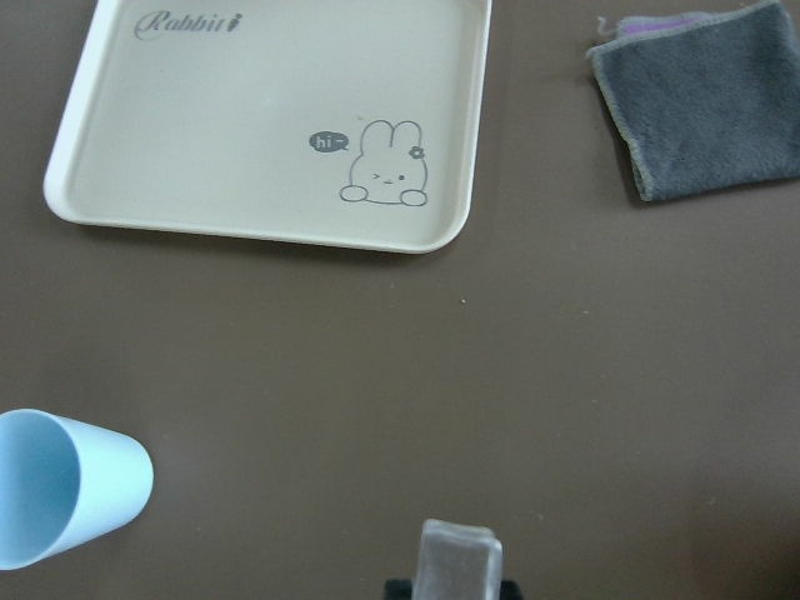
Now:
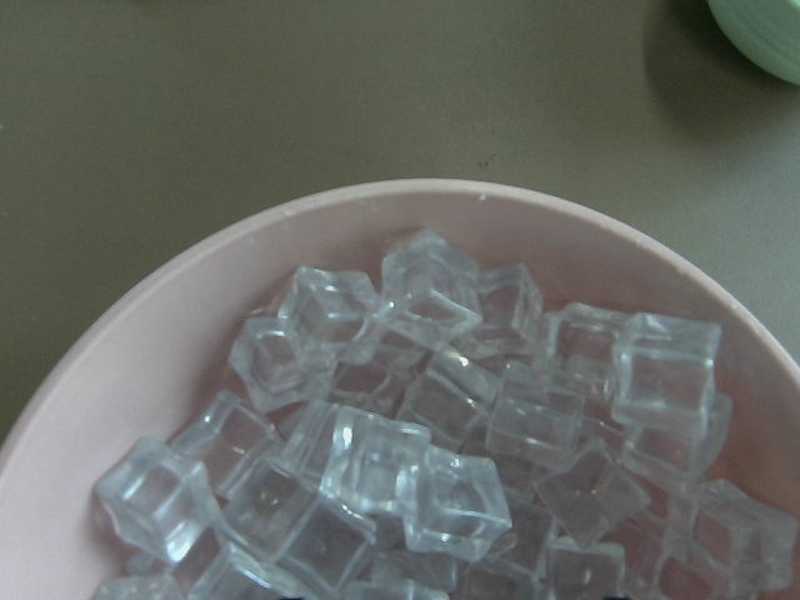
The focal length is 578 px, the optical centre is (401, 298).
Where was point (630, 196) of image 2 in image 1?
out of view
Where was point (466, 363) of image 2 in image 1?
out of view
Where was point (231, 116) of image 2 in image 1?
[751, 295]
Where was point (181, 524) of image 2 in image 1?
out of view
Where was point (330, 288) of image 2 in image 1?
out of view
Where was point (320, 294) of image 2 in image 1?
out of view
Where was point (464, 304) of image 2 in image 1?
out of view
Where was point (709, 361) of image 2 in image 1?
out of view
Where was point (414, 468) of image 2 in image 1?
out of view
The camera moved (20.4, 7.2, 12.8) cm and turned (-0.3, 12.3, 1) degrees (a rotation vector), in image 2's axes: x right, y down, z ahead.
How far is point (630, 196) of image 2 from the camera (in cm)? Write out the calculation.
Same point in image 1: out of view, so can't triangulate
Estimated depth ≈ 25.4 cm
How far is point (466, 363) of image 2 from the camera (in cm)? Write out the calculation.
Same point in image 1: out of view, so can't triangulate
Estimated depth ≈ 16.7 cm
